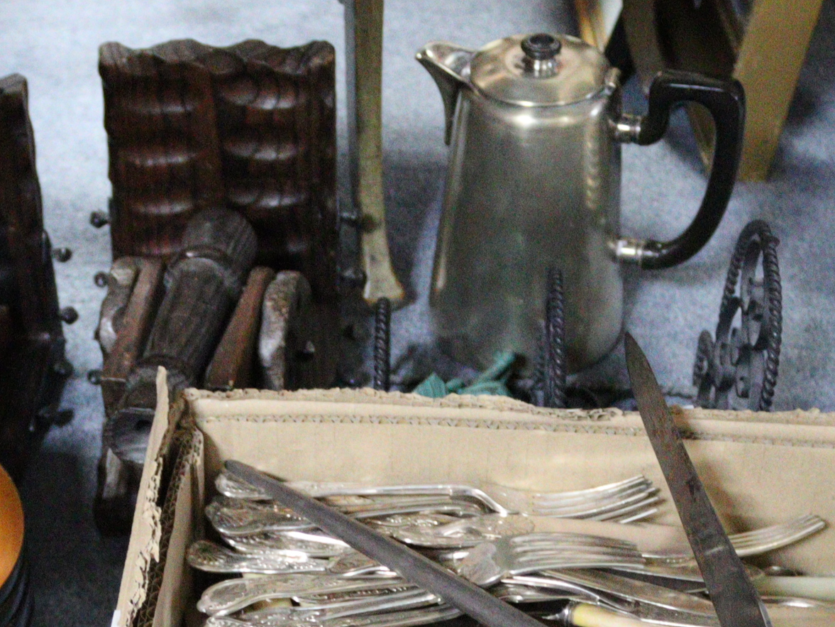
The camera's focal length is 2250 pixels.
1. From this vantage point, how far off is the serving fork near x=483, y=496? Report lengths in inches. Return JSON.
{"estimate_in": 36.1}
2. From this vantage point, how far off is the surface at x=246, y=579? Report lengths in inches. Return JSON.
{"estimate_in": 35.4}
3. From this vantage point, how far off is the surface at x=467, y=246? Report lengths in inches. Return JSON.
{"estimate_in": 46.0}
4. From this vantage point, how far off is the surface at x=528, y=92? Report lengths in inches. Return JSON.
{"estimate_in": 43.3}
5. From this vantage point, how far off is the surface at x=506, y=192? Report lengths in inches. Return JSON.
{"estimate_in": 44.5}
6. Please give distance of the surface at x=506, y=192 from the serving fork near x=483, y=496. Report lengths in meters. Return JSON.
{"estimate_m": 0.272}
